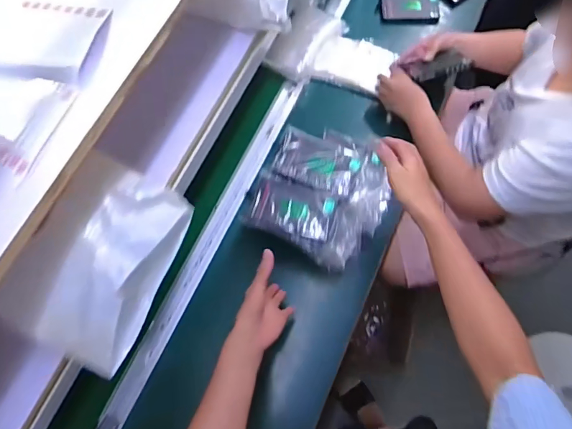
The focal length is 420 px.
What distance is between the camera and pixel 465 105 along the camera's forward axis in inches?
40.43

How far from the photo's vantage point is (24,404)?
1.722 feet

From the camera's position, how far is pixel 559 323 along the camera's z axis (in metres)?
1.341

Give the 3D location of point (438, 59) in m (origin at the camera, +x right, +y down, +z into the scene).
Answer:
(0.316, -0.322, 0.874)

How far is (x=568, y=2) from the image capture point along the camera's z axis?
615 millimetres

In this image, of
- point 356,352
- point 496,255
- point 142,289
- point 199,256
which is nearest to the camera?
point 142,289

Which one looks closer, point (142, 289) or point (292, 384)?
point (142, 289)

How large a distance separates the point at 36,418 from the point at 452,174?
0.738 meters

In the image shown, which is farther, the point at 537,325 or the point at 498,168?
the point at 537,325

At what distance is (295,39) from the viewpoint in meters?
0.978

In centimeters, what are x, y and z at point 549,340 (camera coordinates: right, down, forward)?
(74.2, 35.4, 118.5)

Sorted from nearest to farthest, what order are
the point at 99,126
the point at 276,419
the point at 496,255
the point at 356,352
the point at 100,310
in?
1. the point at 99,126
2. the point at 100,310
3. the point at 276,419
4. the point at 496,255
5. the point at 356,352

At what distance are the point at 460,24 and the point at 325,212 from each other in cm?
62.7

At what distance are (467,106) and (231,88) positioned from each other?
2.064 feet

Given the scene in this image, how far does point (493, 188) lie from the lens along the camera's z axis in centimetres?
72.3

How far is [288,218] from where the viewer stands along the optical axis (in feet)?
2.253

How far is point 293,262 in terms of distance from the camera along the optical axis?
794 mm

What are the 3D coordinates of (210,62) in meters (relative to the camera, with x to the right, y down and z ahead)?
(-0.122, -0.248, 0.692)

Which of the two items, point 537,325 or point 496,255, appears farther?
point 537,325

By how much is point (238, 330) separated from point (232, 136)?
49.5 cm

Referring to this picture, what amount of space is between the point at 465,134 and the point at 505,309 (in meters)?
0.569

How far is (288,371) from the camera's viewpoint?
748mm

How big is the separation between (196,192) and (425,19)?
2.167 feet
